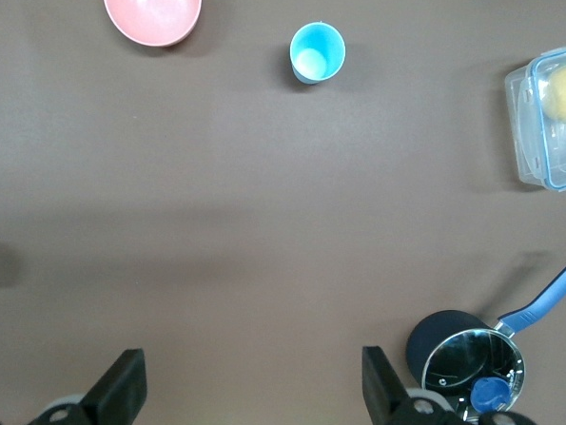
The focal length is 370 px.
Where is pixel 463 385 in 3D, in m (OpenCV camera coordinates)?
(0.302, 0.290, 0.609)

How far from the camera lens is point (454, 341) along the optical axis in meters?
0.598

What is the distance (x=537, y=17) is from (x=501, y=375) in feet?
1.925

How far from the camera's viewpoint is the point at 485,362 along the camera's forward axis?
1.998 feet

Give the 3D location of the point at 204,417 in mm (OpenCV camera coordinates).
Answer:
(-144, 380, 670)

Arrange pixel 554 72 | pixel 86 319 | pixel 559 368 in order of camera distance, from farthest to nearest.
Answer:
pixel 559 368
pixel 86 319
pixel 554 72

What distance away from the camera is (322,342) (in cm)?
65.9

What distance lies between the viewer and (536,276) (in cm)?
65.9

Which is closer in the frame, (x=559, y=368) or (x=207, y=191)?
(x=207, y=191)

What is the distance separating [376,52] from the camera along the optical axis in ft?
1.938

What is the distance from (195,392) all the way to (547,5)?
0.880 meters

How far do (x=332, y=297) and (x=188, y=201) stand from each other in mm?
298

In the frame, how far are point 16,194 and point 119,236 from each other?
0.178 m

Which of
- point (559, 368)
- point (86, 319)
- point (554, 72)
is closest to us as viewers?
point (554, 72)

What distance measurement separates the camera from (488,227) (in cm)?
64.1

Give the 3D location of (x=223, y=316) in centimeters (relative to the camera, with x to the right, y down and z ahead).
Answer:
(-10.5, 18.2, 64.3)

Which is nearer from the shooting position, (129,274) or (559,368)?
(129,274)

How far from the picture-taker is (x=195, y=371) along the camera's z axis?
656 mm

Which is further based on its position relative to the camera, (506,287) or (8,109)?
(506,287)

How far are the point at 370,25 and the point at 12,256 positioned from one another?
701 mm

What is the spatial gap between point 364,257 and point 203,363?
1.133 ft

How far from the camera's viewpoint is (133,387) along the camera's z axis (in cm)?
13.5

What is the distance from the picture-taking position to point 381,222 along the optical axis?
0.631 meters
